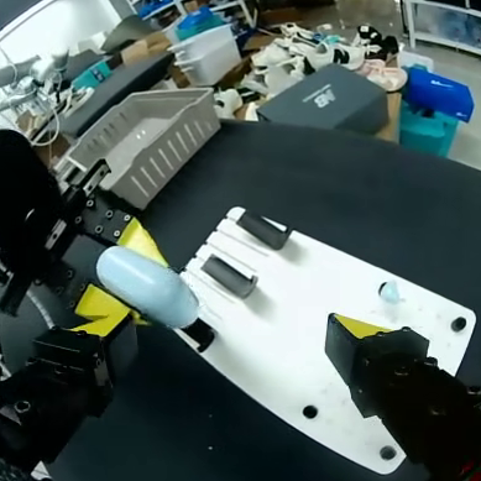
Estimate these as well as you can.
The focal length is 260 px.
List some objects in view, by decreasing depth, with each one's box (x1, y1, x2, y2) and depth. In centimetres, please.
- cardboard box: [260, 7, 303, 26], 213.6 cm
- cardboard box: [121, 32, 172, 66], 176.6 cm
- white plastic bin: [177, 40, 241, 87], 147.2 cm
- white shoe: [251, 41, 291, 67], 109.2 cm
- white shoe: [281, 22, 317, 43], 94.5 cm
- teal plastic bin: [399, 103, 459, 157], 79.5 cm
- white shoe: [265, 57, 305, 96], 75.5 cm
- white shoe: [307, 43, 365, 70], 65.6 cm
- dark gray shoe box: [257, 64, 388, 135], 59.1 cm
- gray plastic crate: [68, 89, 220, 209], 56.6 cm
- white board: [182, 208, 476, 474], 21.3 cm

